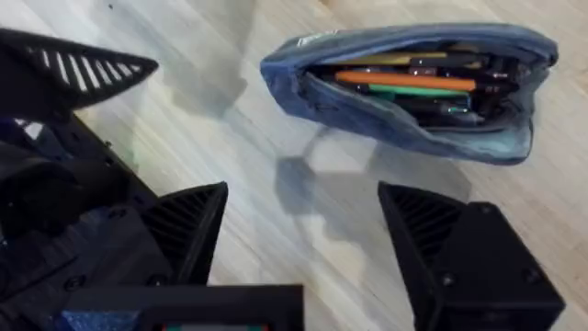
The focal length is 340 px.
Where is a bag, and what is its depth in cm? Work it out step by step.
Position in the image: (313, 97)
Edge pixels: (263, 59), (533, 99)
Apparent size = sqrt((533 - 263)^2 + (99 - 59)^2) = 273 px
True size: about 23.3 cm
Distance from the camera = focal length * true size / apparent size = 340 * 23.3 / 273 = 29.0 cm
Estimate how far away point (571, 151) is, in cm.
29.9
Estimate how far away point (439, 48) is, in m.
0.276
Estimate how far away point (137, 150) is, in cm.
40.5
